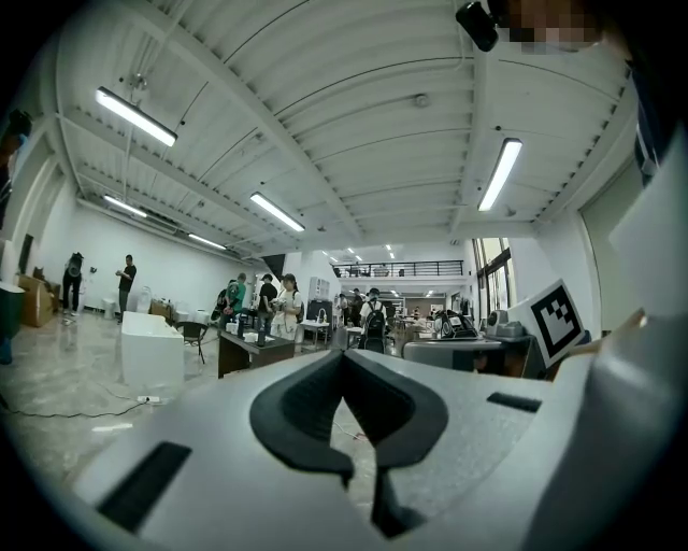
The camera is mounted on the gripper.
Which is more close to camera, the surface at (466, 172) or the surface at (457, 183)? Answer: the surface at (466, 172)
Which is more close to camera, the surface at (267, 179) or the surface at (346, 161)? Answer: the surface at (346, 161)
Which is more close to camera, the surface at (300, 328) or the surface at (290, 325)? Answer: the surface at (290, 325)
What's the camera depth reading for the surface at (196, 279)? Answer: 3.81 m
